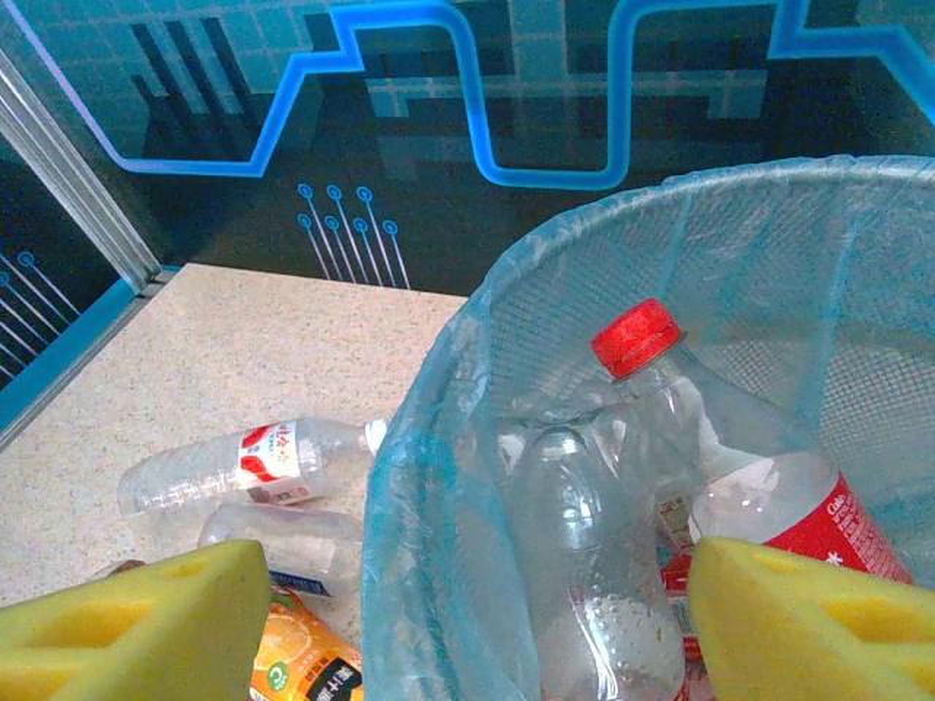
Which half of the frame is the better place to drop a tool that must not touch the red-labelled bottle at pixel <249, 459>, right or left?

right

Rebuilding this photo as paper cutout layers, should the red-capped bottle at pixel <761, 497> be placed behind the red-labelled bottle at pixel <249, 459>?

no

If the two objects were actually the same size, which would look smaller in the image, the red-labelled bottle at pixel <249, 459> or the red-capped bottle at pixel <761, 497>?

the red-labelled bottle

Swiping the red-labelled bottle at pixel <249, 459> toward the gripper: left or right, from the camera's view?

right

